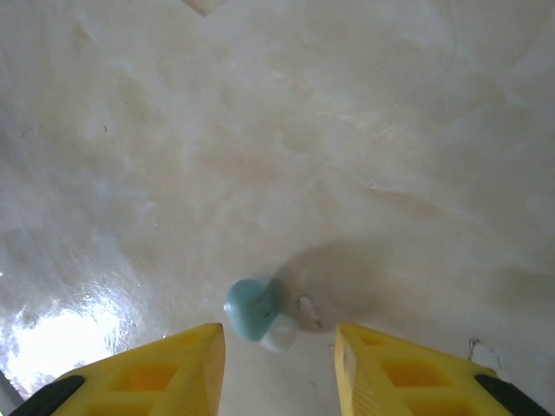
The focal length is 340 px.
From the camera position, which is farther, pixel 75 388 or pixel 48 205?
pixel 48 205

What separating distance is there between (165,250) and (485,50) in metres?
0.127

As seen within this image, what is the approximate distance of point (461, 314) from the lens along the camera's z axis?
92 mm

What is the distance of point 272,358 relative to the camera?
124mm

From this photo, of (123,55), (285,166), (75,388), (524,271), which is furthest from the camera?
(123,55)

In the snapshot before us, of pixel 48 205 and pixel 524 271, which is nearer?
pixel 524 271

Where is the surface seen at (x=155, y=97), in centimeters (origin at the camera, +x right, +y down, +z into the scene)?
(-4.7, -4.4, 13.1)

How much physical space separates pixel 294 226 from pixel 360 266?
0.024 meters

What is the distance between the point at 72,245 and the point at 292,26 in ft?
0.495

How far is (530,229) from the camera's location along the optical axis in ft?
0.267

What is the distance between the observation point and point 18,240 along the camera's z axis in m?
0.200

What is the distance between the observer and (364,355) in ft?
0.234

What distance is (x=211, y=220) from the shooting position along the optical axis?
0.419 feet

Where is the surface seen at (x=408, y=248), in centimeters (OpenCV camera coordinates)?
(3.7, 1.0, 9.6)

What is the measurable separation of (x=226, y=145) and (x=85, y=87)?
8.1 centimetres

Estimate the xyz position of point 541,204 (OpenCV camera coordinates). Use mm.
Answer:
(62, -2, 80)

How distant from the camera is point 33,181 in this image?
182 mm

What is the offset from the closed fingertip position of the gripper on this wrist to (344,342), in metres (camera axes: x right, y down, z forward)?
(0.015, -0.004, -0.012)

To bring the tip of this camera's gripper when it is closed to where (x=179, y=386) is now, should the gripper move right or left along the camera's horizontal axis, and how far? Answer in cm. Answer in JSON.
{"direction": "left", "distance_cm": 1.8}

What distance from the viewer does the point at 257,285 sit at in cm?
11.5

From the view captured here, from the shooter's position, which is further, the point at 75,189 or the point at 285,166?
the point at 75,189

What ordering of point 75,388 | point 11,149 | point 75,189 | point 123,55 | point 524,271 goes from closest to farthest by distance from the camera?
point 75,388 → point 524,271 → point 123,55 → point 75,189 → point 11,149

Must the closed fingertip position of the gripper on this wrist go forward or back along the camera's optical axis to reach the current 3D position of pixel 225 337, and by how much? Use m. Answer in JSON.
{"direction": "forward", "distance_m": 0.040}

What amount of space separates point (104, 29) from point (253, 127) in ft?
0.272

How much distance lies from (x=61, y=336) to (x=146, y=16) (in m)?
0.177

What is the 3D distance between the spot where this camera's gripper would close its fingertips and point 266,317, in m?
0.021

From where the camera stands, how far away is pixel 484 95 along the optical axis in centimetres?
8.1
